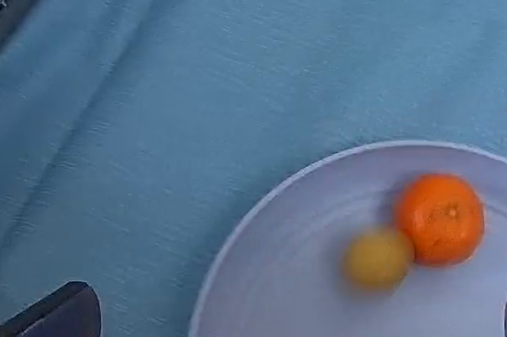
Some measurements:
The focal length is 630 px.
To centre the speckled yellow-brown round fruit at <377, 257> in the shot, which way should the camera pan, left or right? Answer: right
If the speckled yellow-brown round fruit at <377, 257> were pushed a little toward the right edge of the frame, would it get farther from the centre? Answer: yes
